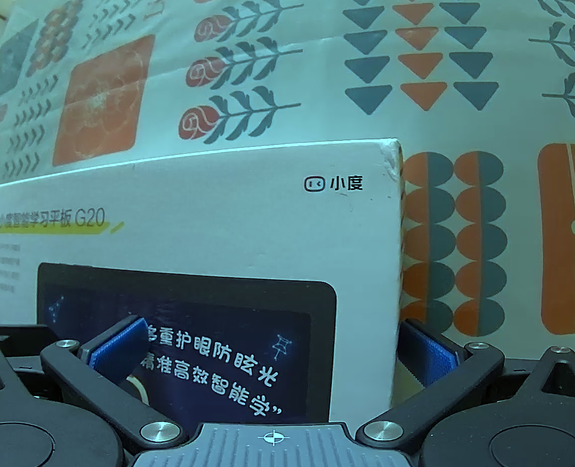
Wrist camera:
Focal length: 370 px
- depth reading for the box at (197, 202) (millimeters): 127
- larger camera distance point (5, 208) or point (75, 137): point (75, 137)
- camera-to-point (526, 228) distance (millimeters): 164
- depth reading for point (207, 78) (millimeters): 234
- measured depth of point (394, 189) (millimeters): 107
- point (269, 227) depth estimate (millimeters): 117
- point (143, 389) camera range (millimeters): 129
